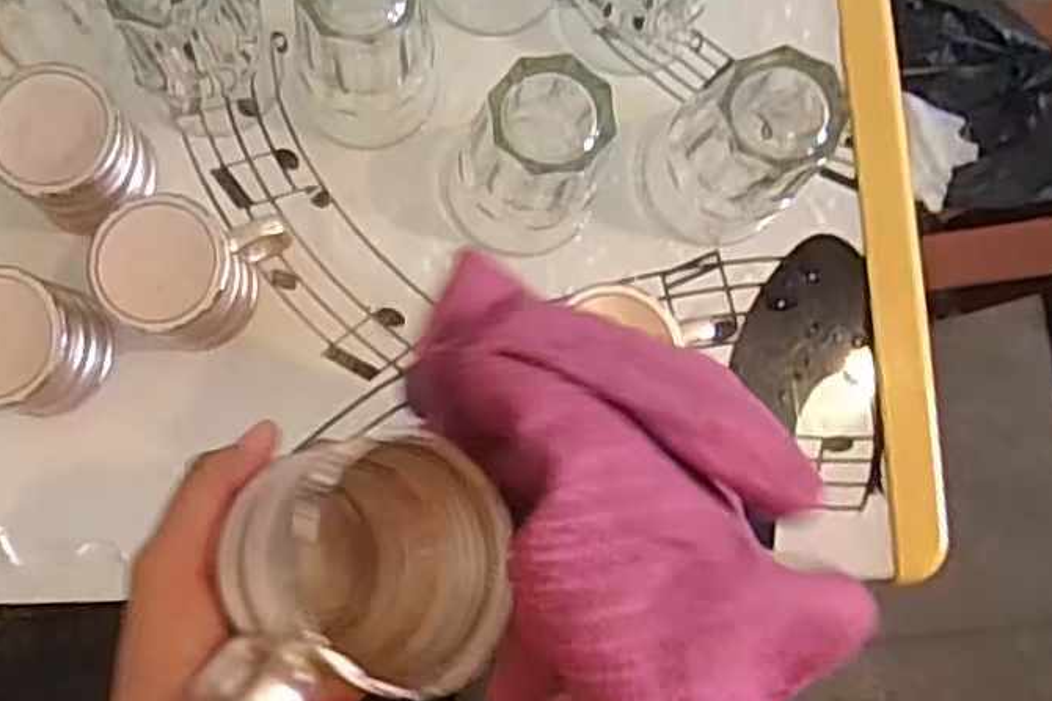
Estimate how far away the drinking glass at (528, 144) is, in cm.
53.9
